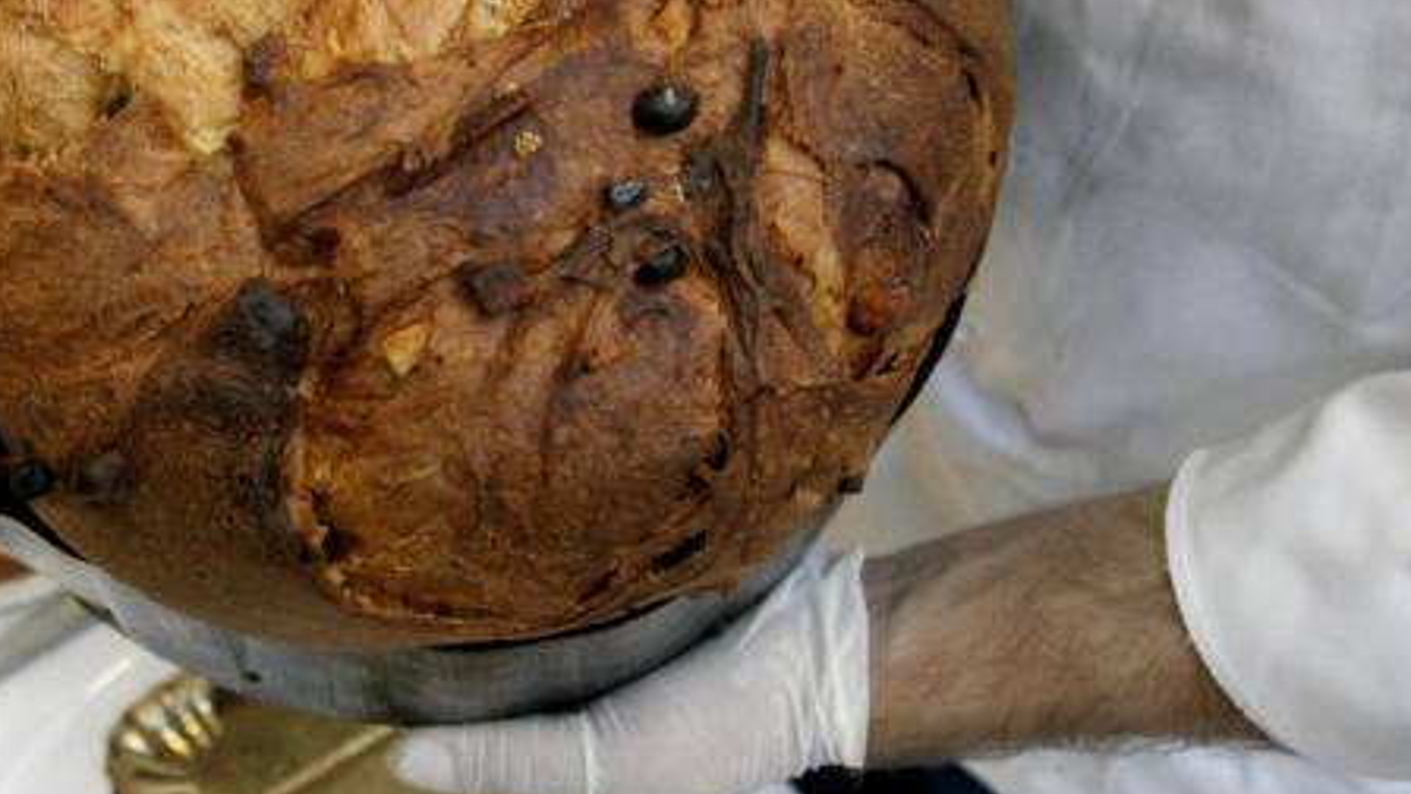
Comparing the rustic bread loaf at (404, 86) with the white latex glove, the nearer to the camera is the rustic bread loaf.
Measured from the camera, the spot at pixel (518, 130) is 55.7 cm away.
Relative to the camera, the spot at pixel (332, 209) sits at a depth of 55.9 cm.
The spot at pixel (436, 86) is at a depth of 56.1 cm.
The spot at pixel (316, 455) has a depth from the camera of 57.2 cm.
